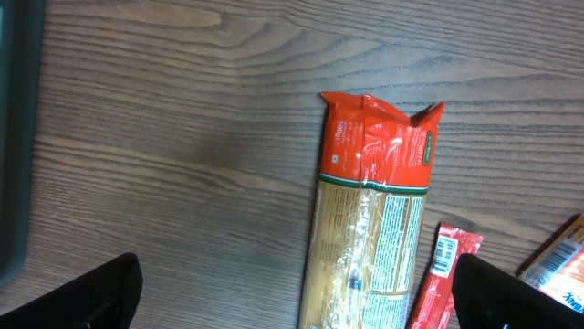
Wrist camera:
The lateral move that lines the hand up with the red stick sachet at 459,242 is 137mm right.
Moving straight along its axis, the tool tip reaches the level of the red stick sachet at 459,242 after 120mm.
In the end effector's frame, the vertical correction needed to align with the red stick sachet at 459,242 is 92mm down.
